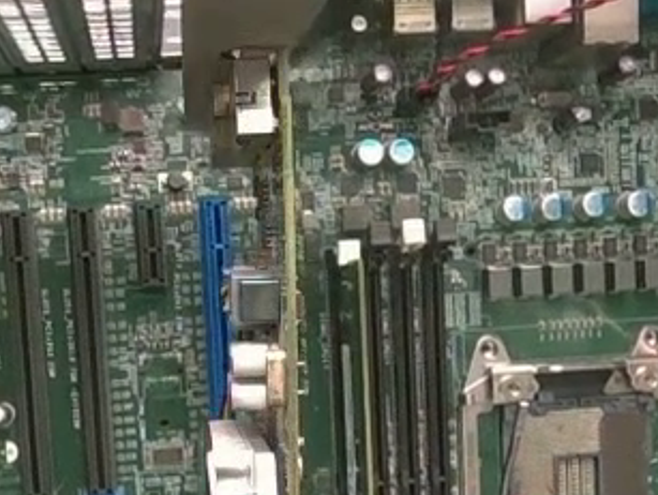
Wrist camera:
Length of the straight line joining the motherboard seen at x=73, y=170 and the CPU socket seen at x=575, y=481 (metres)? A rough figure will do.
0.19 metres
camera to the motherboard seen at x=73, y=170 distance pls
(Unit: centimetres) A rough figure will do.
26 centimetres
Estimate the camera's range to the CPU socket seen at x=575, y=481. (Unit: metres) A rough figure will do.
0.29 metres
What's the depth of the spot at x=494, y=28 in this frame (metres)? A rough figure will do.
0.28 metres
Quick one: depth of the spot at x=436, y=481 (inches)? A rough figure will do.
11 inches
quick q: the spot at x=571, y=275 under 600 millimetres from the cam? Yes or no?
Yes
